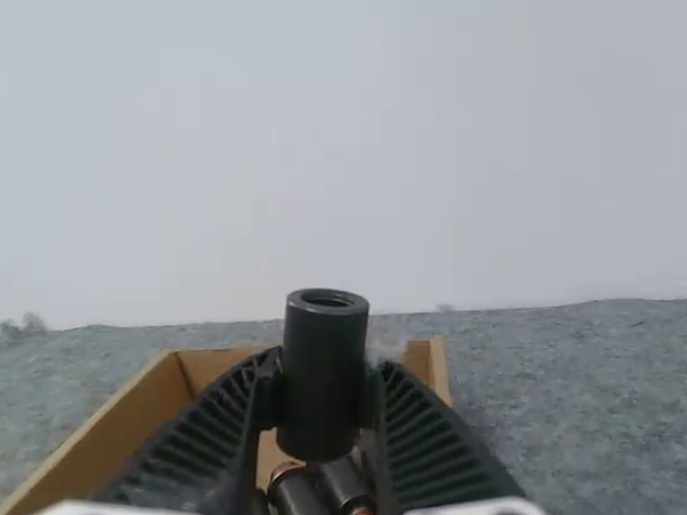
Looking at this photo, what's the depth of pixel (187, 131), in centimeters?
Approximately 50.0 centimeters.

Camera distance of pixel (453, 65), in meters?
Approximately 0.452 meters.

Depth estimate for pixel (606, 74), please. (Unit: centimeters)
Approximately 44.1 centimeters.

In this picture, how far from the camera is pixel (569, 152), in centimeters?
Approximately 46.5 centimeters.

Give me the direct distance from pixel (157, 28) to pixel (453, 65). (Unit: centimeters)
Approximately 27.2 centimeters.

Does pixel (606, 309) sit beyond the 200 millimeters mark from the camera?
Yes.

